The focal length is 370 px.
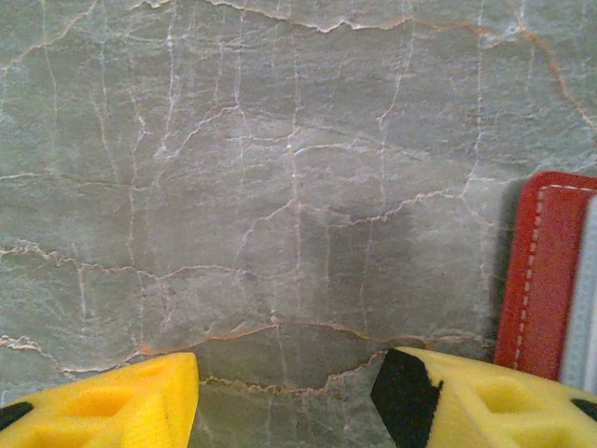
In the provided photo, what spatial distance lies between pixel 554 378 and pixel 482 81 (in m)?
0.071

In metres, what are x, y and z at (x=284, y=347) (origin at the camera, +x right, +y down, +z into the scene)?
(-0.002, 0.031, 0.093)

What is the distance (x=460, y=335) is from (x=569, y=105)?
0.198ft

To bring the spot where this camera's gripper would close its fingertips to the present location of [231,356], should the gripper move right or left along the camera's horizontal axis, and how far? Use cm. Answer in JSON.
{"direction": "left", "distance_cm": 1.7}

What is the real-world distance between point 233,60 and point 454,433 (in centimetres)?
9.9

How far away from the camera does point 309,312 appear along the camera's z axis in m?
0.093

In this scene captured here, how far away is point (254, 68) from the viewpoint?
9.8 cm

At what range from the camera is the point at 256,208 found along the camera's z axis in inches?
3.78

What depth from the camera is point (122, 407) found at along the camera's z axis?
64mm

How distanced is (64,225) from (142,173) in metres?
0.028

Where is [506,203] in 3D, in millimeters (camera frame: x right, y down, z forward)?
(51, -5, 87)

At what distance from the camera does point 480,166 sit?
88mm

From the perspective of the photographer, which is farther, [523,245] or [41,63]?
[41,63]

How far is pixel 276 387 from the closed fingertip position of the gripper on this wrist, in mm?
9

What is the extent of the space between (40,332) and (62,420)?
0.183ft

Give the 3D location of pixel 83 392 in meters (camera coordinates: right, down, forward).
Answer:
(-0.041, 0.032, 0.070)

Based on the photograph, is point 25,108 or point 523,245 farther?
point 25,108

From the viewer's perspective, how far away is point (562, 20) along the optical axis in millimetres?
87

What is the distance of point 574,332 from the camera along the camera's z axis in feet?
0.271

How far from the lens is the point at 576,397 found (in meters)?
0.063

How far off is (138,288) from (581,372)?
4.34 inches

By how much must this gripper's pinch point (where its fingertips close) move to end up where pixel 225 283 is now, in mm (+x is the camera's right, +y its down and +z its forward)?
(-19, -19, 3)

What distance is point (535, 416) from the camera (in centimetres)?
5.8
